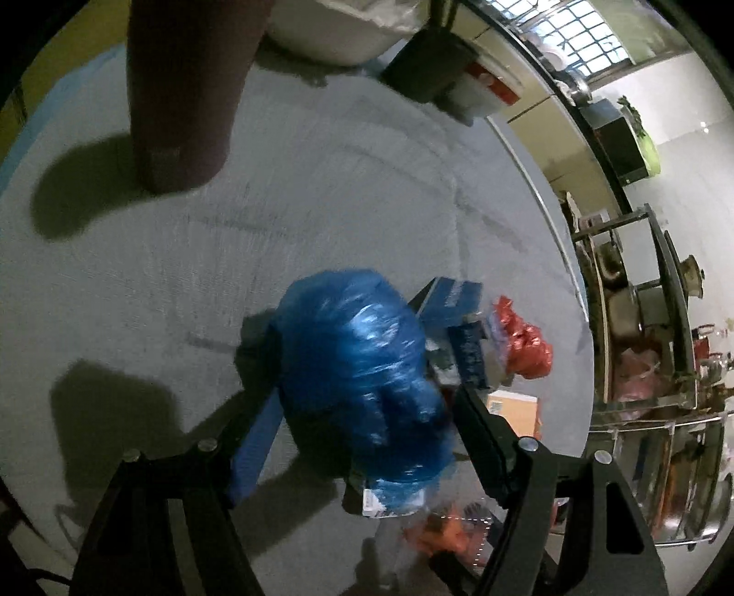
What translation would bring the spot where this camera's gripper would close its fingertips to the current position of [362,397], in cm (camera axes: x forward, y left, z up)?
(-2.5, 0.1, 0.3)

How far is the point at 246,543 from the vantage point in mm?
105

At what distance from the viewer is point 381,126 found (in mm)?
218

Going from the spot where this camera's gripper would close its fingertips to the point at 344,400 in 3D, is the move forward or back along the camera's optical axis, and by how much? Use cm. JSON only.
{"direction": "back", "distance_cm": 2.4}

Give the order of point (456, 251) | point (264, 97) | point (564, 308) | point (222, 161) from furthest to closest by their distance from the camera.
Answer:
1. point (564, 308)
2. point (456, 251)
3. point (264, 97)
4. point (222, 161)

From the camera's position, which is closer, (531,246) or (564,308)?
(531,246)

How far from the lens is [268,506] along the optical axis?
0.389 feet

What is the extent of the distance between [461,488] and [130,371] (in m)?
0.241

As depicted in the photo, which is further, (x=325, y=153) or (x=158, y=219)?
(x=325, y=153)

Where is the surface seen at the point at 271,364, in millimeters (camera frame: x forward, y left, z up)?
(138, 48, -26)

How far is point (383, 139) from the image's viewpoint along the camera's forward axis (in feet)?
0.705

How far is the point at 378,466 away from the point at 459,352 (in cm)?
7.5

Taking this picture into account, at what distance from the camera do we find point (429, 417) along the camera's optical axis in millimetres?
109

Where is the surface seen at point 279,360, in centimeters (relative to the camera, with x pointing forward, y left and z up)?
(14.0, 4.5, -2.4)

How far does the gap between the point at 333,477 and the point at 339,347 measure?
90mm

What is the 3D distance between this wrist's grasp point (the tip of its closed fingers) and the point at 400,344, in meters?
0.035

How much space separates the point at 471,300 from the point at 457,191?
0.499ft

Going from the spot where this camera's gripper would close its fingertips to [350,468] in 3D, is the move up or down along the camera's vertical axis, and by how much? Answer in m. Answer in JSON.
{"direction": "down", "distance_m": 0.052}

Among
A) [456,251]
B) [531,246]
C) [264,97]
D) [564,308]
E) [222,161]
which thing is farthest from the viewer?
[564,308]

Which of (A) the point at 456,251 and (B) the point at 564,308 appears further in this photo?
(B) the point at 564,308

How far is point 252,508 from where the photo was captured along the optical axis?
0.114m

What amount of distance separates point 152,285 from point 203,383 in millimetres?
55

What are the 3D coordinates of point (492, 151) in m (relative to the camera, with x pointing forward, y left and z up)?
(0.342, -0.191, 0.245)

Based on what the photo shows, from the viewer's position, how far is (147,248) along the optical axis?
0.111m

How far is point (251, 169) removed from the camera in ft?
0.487

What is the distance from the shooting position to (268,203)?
0.151 m

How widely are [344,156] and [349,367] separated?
0.163 meters
